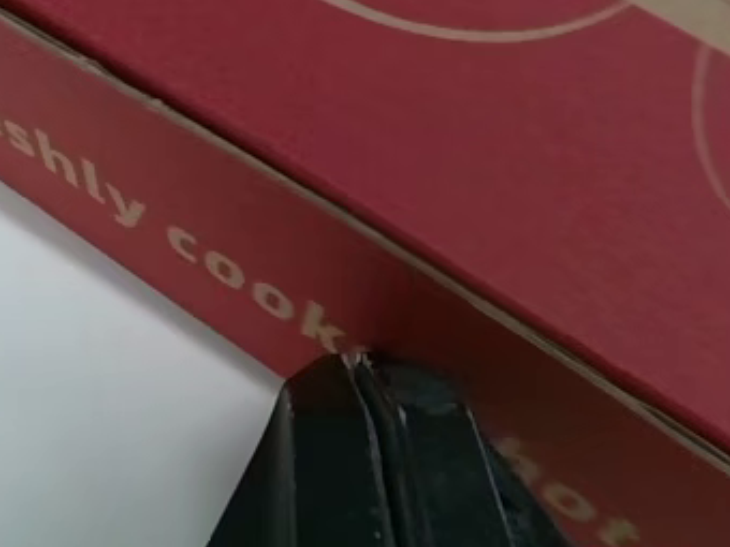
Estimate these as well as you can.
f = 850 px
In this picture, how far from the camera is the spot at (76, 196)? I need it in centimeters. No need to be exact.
11

